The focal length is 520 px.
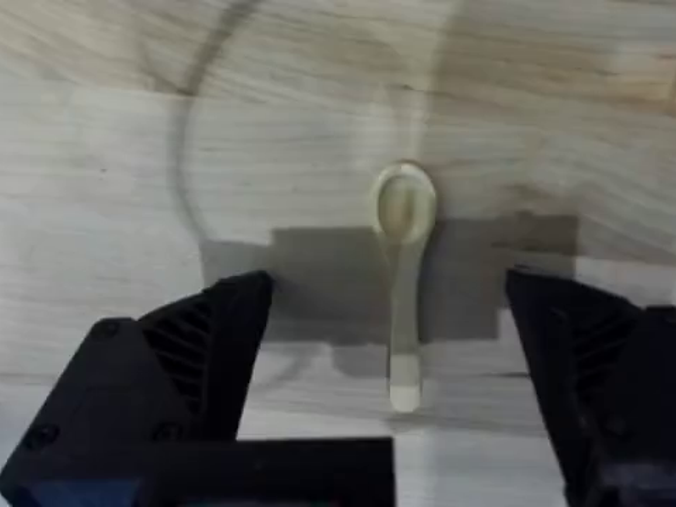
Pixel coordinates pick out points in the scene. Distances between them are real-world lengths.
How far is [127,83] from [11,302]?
0.11 meters

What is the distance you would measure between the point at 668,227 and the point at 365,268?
12.0 centimetres

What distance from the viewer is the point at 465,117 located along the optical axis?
0.18m

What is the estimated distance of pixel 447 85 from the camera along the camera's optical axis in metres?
0.18

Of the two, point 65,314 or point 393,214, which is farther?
point 65,314

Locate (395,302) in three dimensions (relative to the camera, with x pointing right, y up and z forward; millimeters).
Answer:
(24, -20, 211)

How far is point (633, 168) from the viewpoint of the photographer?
0.601 feet

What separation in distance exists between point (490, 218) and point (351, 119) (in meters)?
0.07

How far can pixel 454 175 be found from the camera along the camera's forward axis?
0.19 metres

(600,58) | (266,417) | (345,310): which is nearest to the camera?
(600,58)

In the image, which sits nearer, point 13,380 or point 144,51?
point 144,51

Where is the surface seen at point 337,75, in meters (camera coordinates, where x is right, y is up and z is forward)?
(0.000, 0.063, 0.182)

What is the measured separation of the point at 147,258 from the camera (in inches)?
8.57

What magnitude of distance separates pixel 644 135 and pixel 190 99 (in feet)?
0.54

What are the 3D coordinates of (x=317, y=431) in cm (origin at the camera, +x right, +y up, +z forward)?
(-0.9, -8.4, 24.5)

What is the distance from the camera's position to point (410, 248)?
20.1 centimetres

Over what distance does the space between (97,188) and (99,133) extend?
22mm

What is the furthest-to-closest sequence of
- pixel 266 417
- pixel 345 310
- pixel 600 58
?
1. pixel 266 417
2. pixel 345 310
3. pixel 600 58

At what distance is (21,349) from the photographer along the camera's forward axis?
0.24 metres

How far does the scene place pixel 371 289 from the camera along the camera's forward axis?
0.21 metres

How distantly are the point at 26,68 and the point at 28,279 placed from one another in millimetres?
86

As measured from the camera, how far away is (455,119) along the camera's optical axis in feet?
0.60

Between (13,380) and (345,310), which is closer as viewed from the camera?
(345,310)
